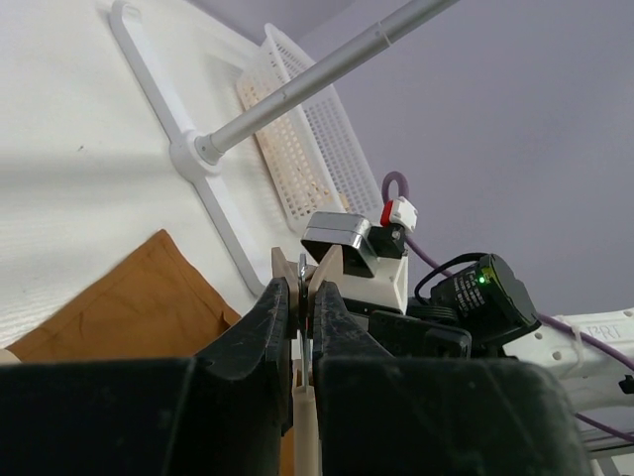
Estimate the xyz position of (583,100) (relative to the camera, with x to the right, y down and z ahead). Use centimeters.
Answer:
(47.3, -25.6, 68.7)

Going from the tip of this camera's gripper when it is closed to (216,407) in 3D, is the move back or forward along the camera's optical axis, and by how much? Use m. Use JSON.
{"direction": "back", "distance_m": 0.103}

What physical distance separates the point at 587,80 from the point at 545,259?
0.33m

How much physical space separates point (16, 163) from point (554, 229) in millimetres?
809

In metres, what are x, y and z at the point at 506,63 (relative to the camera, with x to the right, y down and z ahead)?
(0.354, -0.339, 0.726)

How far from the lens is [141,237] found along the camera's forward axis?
1.134ft

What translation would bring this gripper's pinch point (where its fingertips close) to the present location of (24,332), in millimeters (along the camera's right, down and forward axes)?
(-176, 39, 86)

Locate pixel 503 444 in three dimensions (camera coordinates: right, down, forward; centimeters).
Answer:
(1.4, 1.5, 2.9)

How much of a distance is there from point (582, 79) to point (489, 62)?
0.532 feet

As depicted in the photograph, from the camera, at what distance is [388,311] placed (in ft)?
0.78

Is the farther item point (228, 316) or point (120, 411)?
point (228, 316)

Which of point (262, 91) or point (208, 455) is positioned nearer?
point (208, 455)

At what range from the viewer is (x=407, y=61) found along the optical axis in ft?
2.61

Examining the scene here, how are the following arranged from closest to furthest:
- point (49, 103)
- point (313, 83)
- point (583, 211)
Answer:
point (49, 103), point (313, 83), point (583, 211)

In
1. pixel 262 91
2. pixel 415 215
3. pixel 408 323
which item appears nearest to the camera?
pixel 408 323

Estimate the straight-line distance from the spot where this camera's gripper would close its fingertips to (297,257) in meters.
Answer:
0.45

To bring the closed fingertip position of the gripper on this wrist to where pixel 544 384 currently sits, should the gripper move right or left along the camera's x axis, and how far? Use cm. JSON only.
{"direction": "right", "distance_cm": 2.5}

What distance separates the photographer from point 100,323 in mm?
279

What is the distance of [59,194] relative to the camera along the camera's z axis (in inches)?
11.54

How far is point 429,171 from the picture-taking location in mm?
808

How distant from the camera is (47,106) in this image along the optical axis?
1.027 feet

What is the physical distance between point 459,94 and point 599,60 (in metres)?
0.23

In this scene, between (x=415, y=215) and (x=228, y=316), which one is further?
(x=228, y=316)

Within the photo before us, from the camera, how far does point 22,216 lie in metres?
0.26

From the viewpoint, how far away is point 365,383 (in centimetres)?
3.2

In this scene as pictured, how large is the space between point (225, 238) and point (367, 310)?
0.25 metres

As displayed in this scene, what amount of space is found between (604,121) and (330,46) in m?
0.56
